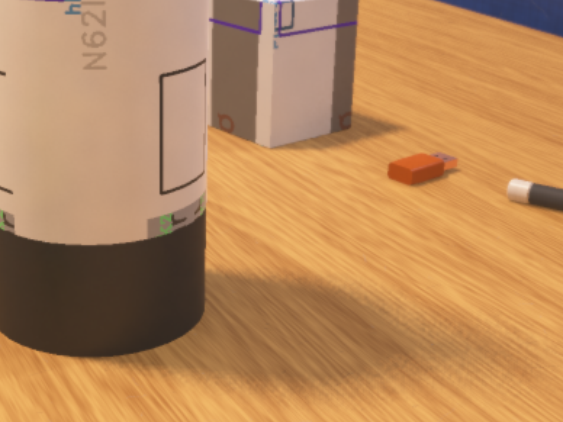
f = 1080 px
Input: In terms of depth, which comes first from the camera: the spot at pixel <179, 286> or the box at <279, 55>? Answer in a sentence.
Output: The spot at pixel <179, 286> and the box at <279, 55> differ in depth, and the closer of them is the spot at pixel <179, 286>.
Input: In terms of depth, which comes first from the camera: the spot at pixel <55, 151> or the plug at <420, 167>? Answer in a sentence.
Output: The spot at pixel <55, 151> and the plug at <420, 167> differ in depth, and the closer of them is the spot at pixel <55, 151>.
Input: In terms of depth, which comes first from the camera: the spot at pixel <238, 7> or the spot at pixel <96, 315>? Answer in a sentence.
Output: The spot at pixel <238, 7> and the spot at pixel <96, 315> differ in depth, and the closer of them is the spot at pixel <96, 315>.
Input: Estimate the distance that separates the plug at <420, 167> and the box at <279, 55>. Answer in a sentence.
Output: The real-world distance between the plug at <420, 167> and the box at <279, 55> is approximately 0.092 meters.
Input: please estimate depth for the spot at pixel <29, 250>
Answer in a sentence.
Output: The z-distance from the camera to the spot at pixel <29, 250> is 0.338 meters.
